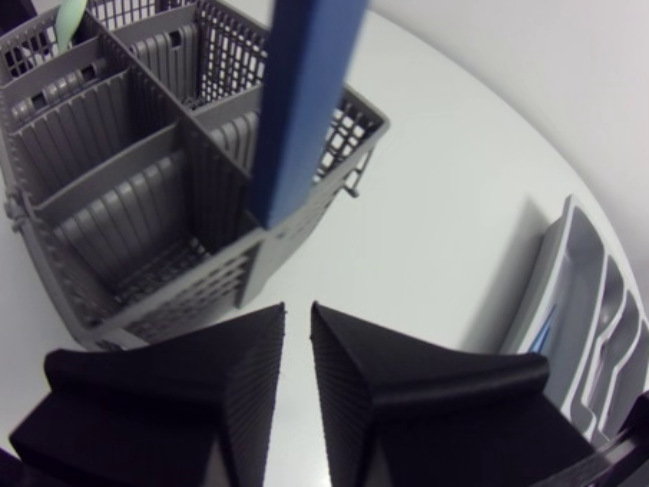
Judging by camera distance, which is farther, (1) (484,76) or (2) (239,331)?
(1) (484,76)

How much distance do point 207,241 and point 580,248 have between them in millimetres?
417

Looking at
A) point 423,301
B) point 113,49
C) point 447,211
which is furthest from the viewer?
point 447,211

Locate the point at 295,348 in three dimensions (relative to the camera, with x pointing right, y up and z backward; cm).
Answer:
(-1.8, -6.9, -20.4)

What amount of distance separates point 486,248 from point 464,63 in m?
0.372

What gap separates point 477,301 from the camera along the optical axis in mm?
264

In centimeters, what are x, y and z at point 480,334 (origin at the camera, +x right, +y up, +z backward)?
(13.5, -7.9, -25.2)

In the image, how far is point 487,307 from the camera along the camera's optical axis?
265 millimetres

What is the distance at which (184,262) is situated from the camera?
20.9 cm

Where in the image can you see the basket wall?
(201, 294)

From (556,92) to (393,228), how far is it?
439mm

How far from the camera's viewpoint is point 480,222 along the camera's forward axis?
0.307 m

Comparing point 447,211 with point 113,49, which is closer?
point 113,49

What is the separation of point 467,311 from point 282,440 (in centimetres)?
17.9

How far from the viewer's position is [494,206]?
0.326m

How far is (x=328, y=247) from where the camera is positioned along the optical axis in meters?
0.242

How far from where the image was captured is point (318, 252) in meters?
0.237

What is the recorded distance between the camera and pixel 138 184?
149mm
